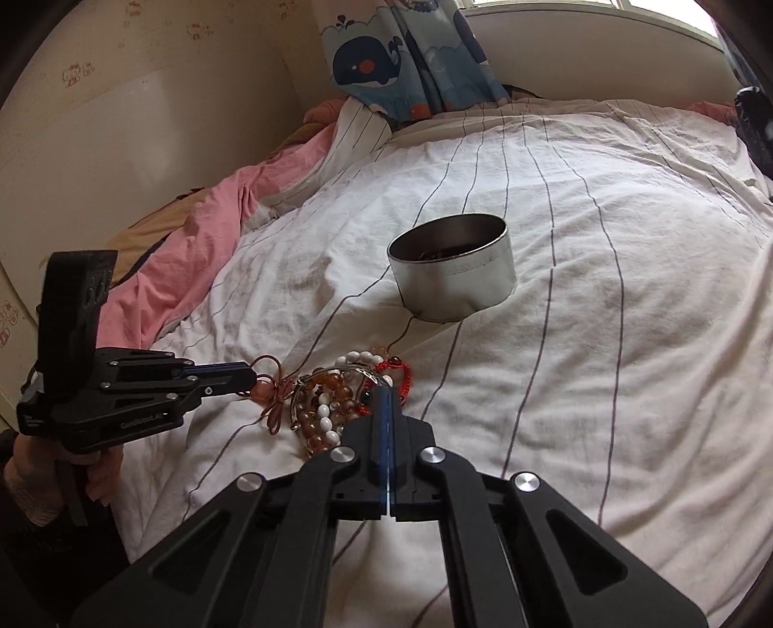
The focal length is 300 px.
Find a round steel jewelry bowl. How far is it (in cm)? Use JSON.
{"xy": [452, 266], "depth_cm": 18.8}
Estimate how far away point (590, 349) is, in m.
0.150
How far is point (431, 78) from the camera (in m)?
0.697
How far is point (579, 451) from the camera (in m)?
0.116
